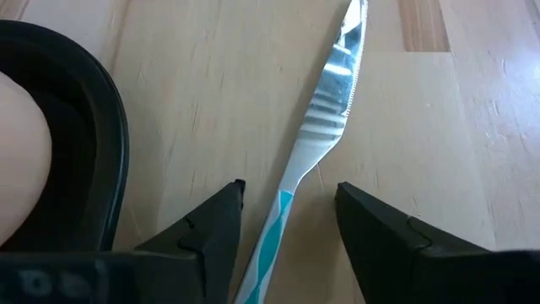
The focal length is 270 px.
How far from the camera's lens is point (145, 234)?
0.302ft

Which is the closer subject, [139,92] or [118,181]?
[118,181]

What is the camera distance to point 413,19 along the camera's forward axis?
0.384 feet

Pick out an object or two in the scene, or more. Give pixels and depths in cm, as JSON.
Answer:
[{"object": "knife", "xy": [325, 139], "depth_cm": 10.2}]

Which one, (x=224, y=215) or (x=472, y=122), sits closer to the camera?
(x=224, y=215)

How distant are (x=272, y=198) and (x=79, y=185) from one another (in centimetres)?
6.7

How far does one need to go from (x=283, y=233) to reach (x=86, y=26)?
0.123m

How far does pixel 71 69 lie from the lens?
0.306 ft

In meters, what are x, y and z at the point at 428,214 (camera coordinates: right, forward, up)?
(0.055, 0.093, -0.022)

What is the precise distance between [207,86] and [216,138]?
0.023 m

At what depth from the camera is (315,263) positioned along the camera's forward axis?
0.090 m

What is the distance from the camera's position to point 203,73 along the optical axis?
0.364 feet

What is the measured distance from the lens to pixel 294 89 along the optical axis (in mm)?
108

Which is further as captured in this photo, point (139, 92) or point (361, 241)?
point (139, 92)

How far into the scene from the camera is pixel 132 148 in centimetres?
10.2

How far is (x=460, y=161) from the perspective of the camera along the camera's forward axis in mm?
99

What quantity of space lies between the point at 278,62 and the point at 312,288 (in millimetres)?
84

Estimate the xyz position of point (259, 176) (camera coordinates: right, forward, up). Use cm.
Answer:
(-0.3, 9.8, -0.9)
